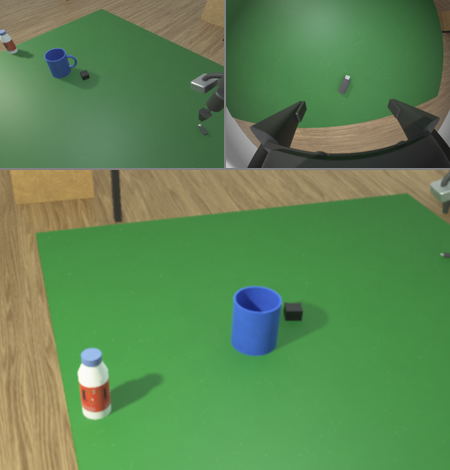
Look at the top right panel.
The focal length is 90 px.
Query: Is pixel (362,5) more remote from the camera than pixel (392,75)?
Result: No
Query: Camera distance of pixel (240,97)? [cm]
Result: Its depth is about 19.6 cm.
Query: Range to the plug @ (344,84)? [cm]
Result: Estimated at 16.5 cm.
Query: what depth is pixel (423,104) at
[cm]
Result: It's roughly 127.0 cm from the lens.
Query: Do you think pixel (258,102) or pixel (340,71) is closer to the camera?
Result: I'd say pixel (340,71).
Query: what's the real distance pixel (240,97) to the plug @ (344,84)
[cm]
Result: roughly 39.5 cm
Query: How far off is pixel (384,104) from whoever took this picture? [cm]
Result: Somewhere near 19.0 cm.
